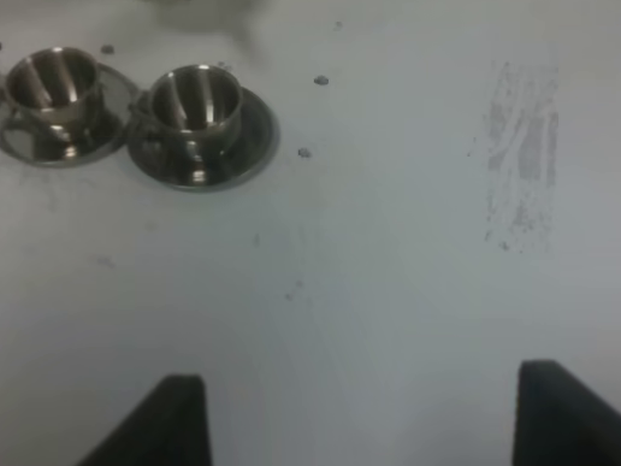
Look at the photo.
Looking through the camera, the point at (589,285) is about 0.41m away.
From the look of it, the point at (521,281) is 0.42m from the camera.
The camera is separated from the point at (172,306) by 0.41m.
